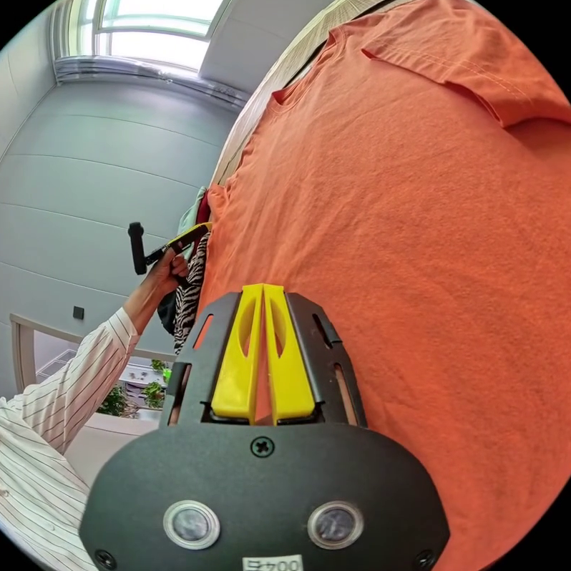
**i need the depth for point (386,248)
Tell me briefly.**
Around 95 millimetres.

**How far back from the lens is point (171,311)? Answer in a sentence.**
The camera is 706 millimetres from point (171,311).

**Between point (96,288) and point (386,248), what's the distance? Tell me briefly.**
Best guess: 1819 millimetres.

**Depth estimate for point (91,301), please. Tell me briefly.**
1082 millimetres.

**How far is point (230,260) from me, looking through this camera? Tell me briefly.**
About 308 millimetres.

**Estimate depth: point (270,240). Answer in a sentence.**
I'd estimate 202 millimetres.

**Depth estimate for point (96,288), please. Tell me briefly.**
Close to 1109 millimetres.

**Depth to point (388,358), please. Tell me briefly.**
81 millimetres, roughly.

